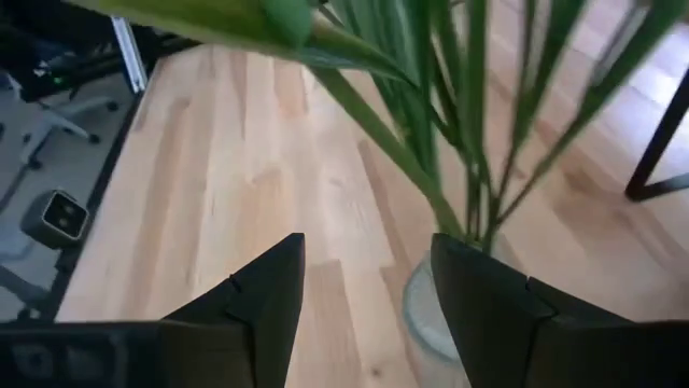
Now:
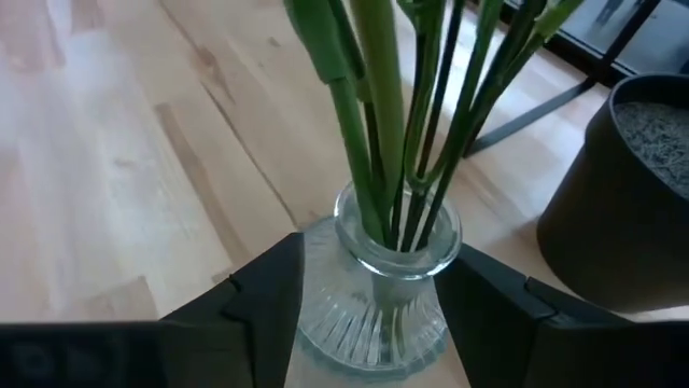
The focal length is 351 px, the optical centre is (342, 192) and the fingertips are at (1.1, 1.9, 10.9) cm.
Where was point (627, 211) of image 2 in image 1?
out of view
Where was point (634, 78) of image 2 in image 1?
out of view
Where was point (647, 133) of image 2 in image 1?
out of view
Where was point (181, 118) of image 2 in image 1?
[375, 151]
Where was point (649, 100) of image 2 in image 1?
out of view
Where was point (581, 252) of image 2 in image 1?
out of view
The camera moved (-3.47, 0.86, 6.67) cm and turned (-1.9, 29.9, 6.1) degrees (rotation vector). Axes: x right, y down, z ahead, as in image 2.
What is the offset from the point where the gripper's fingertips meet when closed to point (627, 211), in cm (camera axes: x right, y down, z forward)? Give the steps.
Same point in image 1: out of view, so can't triangulate
Depth by eye: about 16.2 cm
Right of the camera: about 13.4 cm
Down from the camera: about 0.9 cm
Offset = (right, down, depth) - fingertips = (13.4, 0.9, 16.2) - (1.1, 1.9, 10.9) = (12.3, -1.0, 5.3) cm
Would the fingertips close on that exact spot? no
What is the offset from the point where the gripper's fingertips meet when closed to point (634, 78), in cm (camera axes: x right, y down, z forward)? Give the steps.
Same point in image 1: out of view, so can't triangulate
Depth by eye: about 19.3 cm
Right of the camera: about 16.4 cm
Down from the camera: about -6.4 cm
Offset = (right, down, depth) - fingertips = (16.4, -6.4, 19.3) - (1.1, 1.9, 10.9) = (15.3, -8.3, 8.4) cm
Would the fingertips close on that exact spot? no
